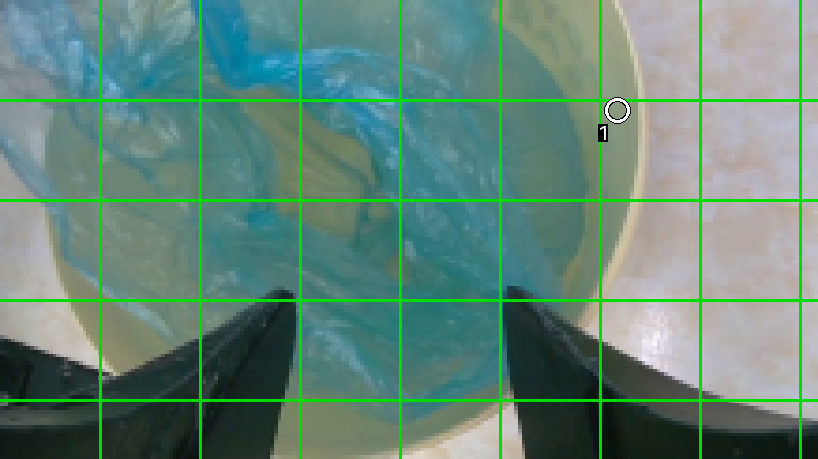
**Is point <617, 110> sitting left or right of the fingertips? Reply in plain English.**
Point <617, 110> lies to the gripper's right.

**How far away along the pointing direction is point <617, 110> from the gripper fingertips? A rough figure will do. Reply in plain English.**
The gripper's remaining advance to be level with point <617, 110> is 7 centimeters.

